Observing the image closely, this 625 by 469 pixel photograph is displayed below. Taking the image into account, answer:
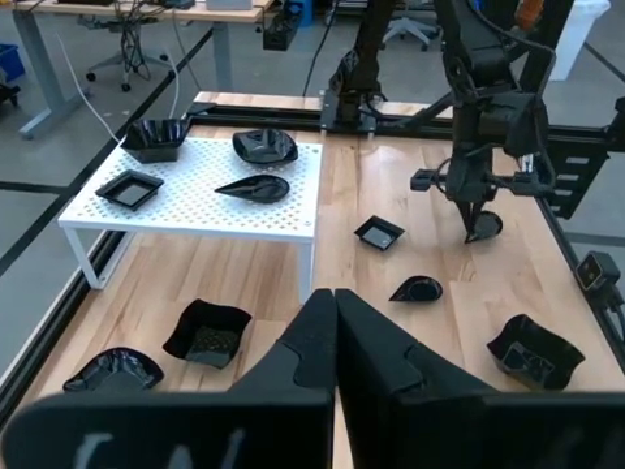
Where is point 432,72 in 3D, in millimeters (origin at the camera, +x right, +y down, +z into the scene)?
(950, -1284, 3375)

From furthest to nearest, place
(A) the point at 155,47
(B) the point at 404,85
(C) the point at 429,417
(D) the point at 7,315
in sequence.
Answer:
(A) the point at 155,47
(B) the point at 404,85
(D) the point at 7,315
(C) the point at 429,417

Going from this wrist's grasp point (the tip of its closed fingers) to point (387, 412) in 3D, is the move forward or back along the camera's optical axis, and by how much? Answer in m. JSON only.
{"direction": "back", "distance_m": 0.046}

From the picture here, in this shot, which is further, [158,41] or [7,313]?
[158,41]

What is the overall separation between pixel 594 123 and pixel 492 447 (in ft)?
11.085

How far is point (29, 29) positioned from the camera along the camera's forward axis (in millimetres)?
2255

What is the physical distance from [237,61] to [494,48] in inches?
124.65

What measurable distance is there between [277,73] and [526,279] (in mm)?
2955

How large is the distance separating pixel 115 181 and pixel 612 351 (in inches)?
26.87

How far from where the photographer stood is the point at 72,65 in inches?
125.35

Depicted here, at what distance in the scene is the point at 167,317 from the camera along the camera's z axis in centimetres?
56.5

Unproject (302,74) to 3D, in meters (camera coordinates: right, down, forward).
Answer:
(-0.079, -1.217, 3.226)

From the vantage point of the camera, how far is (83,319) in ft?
1.821

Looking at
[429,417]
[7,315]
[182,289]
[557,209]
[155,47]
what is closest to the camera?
[429,417]

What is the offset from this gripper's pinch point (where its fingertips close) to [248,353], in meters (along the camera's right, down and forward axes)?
(-0.088, 0.129, 0.415)

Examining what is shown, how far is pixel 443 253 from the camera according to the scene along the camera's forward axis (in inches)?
26.82

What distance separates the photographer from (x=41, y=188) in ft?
6.981

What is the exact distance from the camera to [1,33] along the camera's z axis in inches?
123.50

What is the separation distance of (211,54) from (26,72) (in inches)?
56.15

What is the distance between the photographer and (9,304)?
5.145ft

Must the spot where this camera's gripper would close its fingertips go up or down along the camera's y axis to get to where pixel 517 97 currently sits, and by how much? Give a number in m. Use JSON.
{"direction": "up", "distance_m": 0.194}

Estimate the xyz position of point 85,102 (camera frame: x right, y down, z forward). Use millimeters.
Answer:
(-1573, -914, 2850)

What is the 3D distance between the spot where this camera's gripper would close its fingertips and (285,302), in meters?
0.489

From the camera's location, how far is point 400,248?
2.249 ft

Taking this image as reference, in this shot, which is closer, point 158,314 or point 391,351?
point 391,351

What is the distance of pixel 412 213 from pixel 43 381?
0.603m
